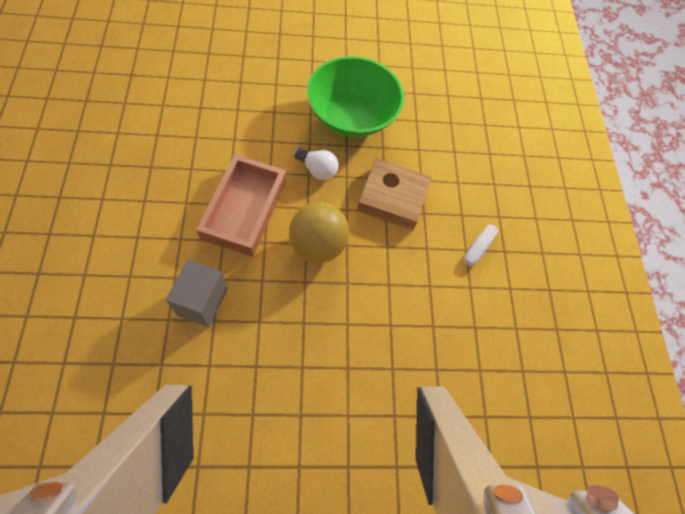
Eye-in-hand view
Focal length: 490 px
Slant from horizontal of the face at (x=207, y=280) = 0°
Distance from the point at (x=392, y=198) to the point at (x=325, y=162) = 76mm
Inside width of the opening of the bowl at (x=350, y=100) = 97mm
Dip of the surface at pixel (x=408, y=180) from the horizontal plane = 0°
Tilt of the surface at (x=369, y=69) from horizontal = 66°
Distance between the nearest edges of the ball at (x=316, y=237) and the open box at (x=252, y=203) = 27mm
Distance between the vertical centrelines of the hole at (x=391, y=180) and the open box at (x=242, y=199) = 151mm
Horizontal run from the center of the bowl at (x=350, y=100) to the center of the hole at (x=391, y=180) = 100mm
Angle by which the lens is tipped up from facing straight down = 25°
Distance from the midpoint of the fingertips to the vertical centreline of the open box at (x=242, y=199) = 241mm
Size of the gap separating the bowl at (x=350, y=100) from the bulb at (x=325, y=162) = 23mm
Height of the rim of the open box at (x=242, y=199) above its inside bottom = 15mm
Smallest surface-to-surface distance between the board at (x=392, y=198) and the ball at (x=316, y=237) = 30mm
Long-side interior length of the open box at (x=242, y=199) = 81mm
